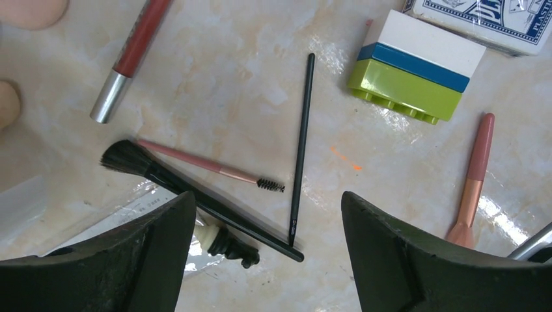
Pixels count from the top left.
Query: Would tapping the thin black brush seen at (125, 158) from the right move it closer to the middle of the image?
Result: no
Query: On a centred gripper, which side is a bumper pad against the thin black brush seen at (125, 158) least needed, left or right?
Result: right
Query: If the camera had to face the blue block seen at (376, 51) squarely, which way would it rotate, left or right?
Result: right
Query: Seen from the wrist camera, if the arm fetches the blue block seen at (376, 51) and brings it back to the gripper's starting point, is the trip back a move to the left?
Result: yes
